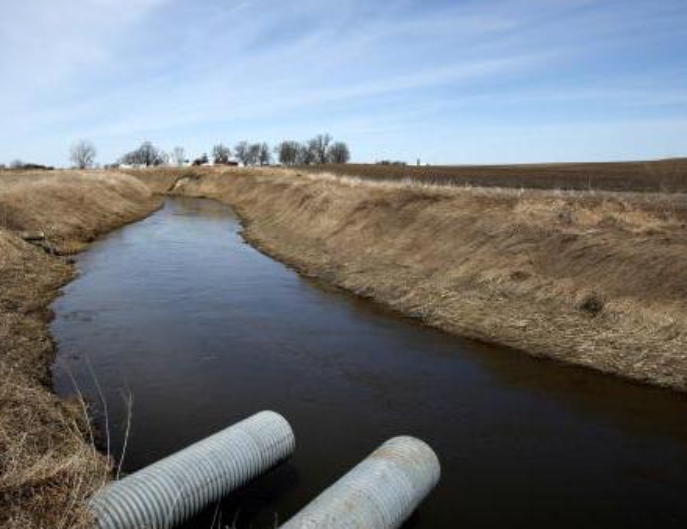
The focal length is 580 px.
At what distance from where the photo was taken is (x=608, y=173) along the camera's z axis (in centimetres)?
5483

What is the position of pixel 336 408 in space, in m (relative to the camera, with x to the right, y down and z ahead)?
(-0.15, 2.80, 11.07)

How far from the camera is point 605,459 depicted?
9.66m

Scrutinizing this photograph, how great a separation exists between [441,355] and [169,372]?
673cm

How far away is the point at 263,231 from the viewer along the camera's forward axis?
37.5 meters

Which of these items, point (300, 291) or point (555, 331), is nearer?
point (555, 331)

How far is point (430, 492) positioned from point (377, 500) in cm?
160

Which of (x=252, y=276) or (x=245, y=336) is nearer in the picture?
(x=245, y=336)

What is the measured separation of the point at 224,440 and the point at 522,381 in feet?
25.8

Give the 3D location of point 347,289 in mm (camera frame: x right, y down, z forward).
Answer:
(104, 981, 21959)

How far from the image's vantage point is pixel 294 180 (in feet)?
158

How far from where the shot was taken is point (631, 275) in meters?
16.3

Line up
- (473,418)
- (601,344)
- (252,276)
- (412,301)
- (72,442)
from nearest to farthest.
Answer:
(72,442), (473,418), (601,344), (412,301), (252,276)

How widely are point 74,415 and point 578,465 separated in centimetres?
829

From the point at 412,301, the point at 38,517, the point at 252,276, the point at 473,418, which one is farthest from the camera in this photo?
the point at 252,276

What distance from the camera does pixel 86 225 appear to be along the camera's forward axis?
35.8 metres

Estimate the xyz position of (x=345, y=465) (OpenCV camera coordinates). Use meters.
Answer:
(0.03, 3.16, 8.87)

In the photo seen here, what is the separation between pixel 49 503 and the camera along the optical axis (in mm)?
4817

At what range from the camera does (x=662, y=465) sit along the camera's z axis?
9.56 m

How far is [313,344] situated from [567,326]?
6772 mm

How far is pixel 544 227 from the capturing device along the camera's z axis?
20.4m

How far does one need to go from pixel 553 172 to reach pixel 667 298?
161 ft

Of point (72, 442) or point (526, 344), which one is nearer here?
point (72, 442)
